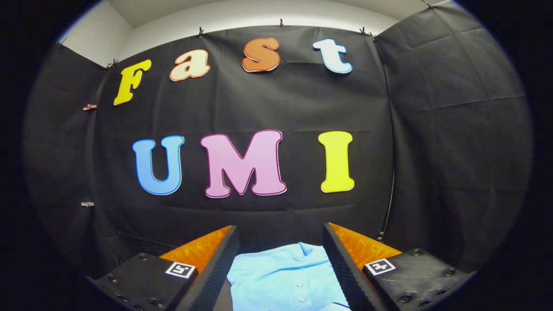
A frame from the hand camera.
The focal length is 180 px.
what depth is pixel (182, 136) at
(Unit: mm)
737 millimetres.
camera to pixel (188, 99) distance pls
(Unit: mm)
749 millimetres.
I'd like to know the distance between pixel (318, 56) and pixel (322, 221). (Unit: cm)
93.5 centimetres.
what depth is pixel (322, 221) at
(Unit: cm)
73.0 centimetres.
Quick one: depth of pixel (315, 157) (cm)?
74.8 centimetres.
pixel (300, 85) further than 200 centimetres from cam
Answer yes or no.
No.
